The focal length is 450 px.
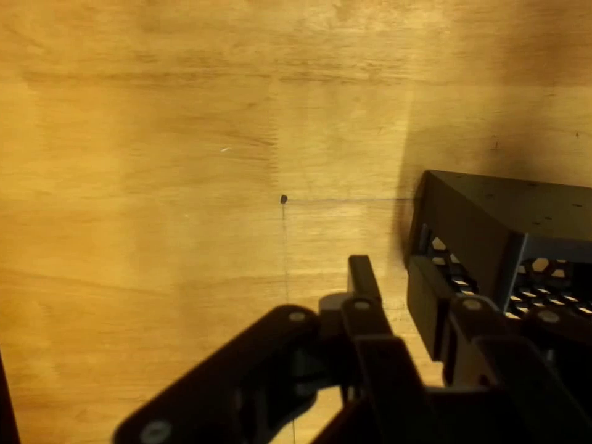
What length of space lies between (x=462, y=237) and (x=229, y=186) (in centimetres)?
15.9

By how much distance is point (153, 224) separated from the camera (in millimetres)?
323

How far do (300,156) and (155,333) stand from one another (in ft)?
0.57

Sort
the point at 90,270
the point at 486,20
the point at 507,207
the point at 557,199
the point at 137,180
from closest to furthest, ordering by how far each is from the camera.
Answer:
the point at 507,207, the point at 557,199, the point at 486,20, the point at 137,180, the point at 90,270

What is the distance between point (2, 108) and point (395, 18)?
25.9 cm

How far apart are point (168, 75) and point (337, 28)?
0.11 meters

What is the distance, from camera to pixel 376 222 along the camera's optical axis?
12.66 inches

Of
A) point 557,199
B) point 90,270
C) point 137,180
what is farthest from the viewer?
point 90,270

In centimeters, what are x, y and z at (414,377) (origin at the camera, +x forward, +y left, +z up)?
(8.9, -2.4, -3.1)

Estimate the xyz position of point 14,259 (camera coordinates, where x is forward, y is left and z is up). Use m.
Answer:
(0.331, 0.202, -0.027)

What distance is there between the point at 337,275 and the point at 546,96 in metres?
0.19

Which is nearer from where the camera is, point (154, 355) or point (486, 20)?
point (486, 20)

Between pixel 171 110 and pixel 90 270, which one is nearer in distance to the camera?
pixel 171 110

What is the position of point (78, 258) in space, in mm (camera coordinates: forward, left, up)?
(331, 157, -26)

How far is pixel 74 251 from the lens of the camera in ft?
1.08

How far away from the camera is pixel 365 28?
28.4cm

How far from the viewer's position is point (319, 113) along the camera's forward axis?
0.30 metres

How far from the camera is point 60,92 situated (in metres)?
0.30

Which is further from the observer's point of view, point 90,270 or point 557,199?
point 90,270

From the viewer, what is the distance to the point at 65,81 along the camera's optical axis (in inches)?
11.60

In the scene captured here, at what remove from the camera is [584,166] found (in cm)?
30.9

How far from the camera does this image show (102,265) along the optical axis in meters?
0.33

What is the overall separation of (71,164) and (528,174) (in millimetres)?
313
